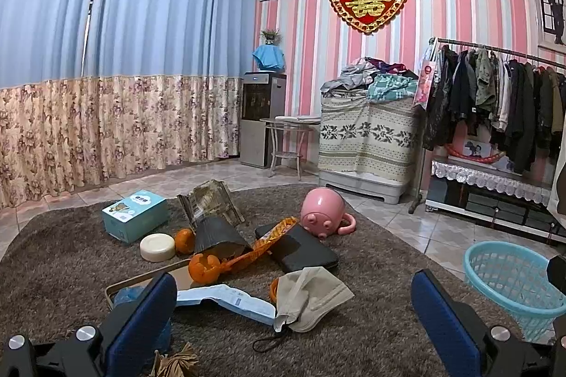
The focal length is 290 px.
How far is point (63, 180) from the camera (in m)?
1.81
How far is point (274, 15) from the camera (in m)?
2.89
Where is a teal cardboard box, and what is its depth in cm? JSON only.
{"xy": [138, 213], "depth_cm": 44.7}
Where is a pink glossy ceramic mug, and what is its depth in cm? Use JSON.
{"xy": [324, 217], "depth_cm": 50.0}
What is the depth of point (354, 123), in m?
2.21
